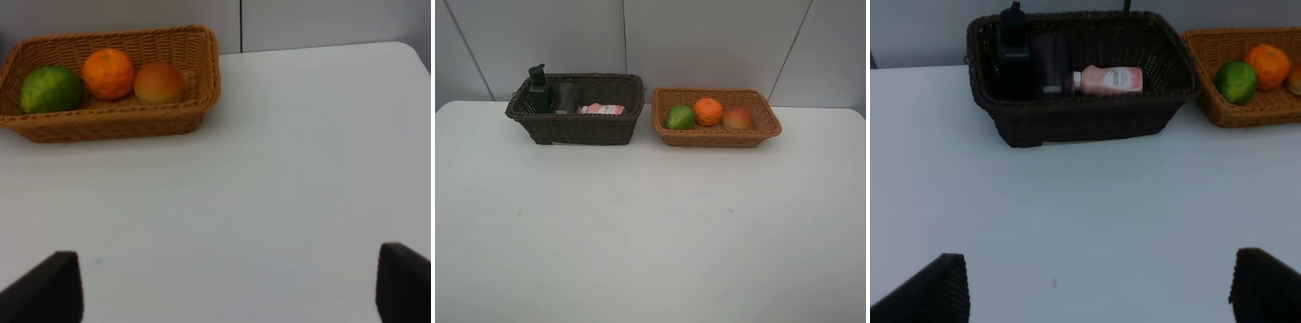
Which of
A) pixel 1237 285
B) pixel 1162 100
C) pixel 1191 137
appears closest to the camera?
pixel 1237 285

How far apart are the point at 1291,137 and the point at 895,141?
1.882ft

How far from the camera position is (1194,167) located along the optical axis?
22.59 inches

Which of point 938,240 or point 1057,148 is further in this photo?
point 1057,148

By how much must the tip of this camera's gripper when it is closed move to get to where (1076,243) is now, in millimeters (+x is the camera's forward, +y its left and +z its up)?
(364, 18, -64)

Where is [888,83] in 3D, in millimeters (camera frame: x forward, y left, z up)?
(606, 295, 119)

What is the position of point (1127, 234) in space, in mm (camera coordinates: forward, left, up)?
(503, -47, -86)

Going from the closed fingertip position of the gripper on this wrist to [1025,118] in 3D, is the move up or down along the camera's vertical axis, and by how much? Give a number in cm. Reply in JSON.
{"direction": "up", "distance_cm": 8.7}

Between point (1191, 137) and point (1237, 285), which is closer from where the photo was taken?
point (1237, 285)

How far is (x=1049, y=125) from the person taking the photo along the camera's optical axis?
20.60 inches

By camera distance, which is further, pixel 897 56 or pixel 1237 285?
pixel 897 56

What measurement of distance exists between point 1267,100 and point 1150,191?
27.4 cm

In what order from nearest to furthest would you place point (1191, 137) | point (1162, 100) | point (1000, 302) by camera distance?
point (1000, 302) → point (1162, 100) → point (1191, 137)

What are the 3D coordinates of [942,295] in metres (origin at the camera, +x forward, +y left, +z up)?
(0.104, 0.037, -0.033)

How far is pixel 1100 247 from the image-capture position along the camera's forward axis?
1.600 feet

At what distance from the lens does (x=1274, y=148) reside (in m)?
0.614

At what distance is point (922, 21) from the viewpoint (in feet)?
2.089

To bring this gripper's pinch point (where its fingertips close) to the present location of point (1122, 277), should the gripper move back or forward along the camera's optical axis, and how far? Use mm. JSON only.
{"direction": "forward", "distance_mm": 345}

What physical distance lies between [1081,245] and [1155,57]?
320 millimetres

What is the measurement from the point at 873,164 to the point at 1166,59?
0.426 metres

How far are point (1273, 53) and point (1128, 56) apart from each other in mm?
222

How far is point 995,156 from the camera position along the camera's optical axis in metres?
0.551

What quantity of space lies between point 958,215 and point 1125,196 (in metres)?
0.210

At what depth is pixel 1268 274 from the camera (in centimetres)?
10.0

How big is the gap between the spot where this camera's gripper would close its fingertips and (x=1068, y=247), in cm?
36.7

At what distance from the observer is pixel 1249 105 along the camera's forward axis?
2.127 ft

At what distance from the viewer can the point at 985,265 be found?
18.17 inches
